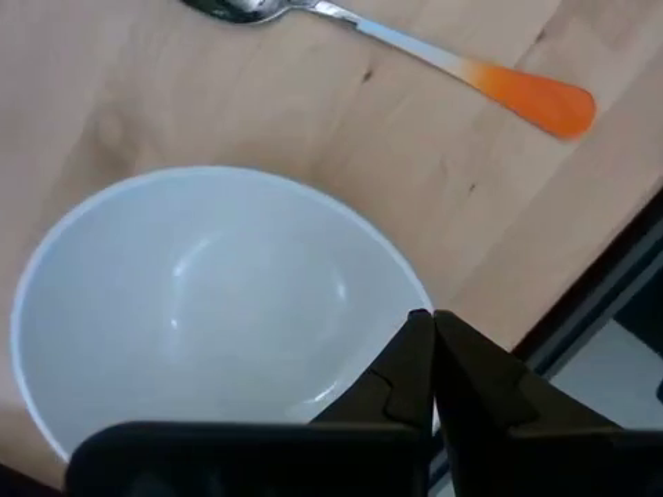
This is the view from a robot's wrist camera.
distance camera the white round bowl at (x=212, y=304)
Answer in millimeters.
225 mm
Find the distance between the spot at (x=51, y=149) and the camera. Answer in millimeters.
213 mm
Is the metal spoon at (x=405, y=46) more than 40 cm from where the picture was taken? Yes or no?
No
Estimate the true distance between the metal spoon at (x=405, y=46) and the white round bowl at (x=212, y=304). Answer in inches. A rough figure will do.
6 in
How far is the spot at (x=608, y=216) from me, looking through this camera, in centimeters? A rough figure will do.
21 cm
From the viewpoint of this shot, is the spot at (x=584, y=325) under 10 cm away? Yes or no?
No
